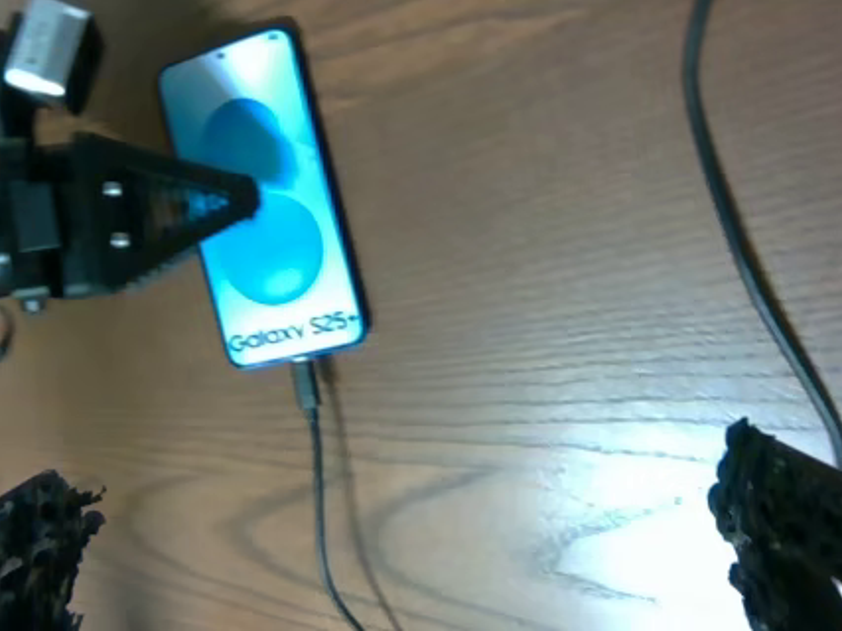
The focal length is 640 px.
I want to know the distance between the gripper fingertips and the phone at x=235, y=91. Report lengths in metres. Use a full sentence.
The gap between the jaw tips and the phone is about 0.265 metres.
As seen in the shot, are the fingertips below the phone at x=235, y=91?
Yes.
